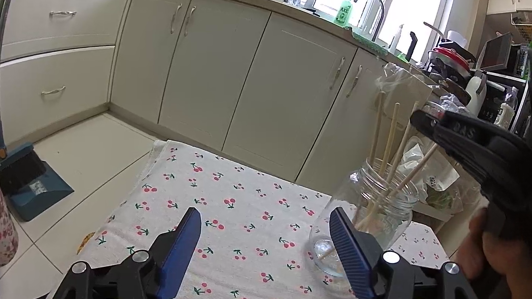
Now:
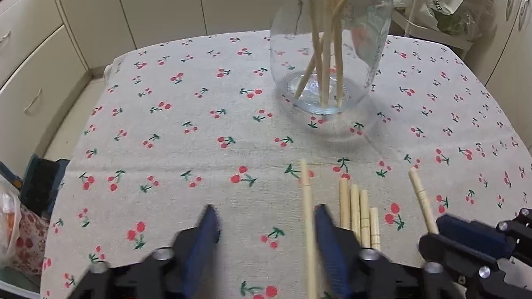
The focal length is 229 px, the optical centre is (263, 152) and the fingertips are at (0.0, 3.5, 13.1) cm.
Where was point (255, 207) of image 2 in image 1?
out of view
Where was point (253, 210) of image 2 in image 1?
out of view
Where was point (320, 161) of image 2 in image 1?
out of view
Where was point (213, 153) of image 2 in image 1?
[256, 283]
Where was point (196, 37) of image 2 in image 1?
[247, 167]
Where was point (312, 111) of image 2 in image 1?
[327, 272]
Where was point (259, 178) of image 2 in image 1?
out of view
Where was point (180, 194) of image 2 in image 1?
out of view
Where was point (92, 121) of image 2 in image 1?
[145, 199]
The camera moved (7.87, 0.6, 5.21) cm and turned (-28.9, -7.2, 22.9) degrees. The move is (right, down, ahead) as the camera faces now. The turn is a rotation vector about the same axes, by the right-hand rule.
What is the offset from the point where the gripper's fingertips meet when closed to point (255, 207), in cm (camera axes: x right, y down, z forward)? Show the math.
Match in image 1: out of view, so can't triangulate
Depth: about 13.2 cm
Right of the camera = (x - centre x) * depth / focal length = (255 - 263) * 13.2 / 229 = -0.5 cm
Down from the camera = (y - centre y) * depth / focal length = (207 - 152) * 13.2 / 229 = 3.2 cm
From the fingertips = (right, down, depth) - fingertips = (-0.5, 3.2, 13.2) - (0.0, 3.5, 13.1) = (-0.5, -0.3, 0.1) cm
Between the fingers? yes
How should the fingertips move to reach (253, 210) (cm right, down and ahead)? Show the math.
Match in image 1: out of view, so can't triangulate
Depth: about 13.1 cm
Right of the camera = (x - centre x) * depth / focal length = (253 - 263) * 13.1 / 229 = -0.6 cm
Down from the camera = (y - centre y) * depth / focal length = (210 - 152) * 13.1 / 229 = 3.3 cm
From the fingertips = (right, down, depth) - fingertips = (-0.6, 3.3, 13.1) - (0.0, 3.5, 13.1) = (-0.6, -0.2, 0.0) cm
Between the fingers? yes
